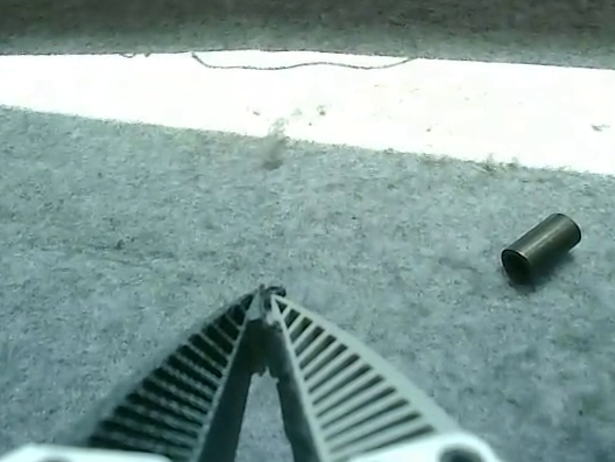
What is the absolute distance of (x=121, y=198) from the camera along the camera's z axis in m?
0.28

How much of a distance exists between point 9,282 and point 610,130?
1.093 ft

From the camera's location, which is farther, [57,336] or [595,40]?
[595,40]

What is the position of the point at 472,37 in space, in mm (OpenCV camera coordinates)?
(113, -133, 363)

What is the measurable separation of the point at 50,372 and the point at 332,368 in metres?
0.17

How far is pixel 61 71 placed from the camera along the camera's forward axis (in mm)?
356

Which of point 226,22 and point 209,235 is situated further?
point 226,22

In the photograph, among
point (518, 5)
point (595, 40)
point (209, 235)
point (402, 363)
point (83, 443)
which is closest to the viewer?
point (83, 443)

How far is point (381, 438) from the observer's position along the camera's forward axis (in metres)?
0.08

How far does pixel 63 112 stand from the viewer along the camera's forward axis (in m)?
0.33

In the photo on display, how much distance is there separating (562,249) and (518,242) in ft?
0.07

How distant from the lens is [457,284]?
246mm

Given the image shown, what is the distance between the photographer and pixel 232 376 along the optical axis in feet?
0.34

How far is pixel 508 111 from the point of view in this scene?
317 millimetres

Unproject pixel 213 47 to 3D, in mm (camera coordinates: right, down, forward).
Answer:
(-66, -130, 367)

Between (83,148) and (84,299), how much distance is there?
0.11m

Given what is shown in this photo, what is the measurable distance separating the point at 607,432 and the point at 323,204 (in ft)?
0.51

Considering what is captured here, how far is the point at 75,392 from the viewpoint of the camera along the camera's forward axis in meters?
0.22

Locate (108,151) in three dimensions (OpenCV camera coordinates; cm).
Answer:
(-11.8, -4.7, 30.8)

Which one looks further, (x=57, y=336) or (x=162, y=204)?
(x=162, y=204)

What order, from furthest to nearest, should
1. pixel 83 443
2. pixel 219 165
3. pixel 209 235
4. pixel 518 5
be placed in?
pixel 518 5
pixel 219 165
pixel 209 235
pixel 83 443

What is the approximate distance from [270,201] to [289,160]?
3.2 cm

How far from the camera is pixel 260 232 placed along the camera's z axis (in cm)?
26.7
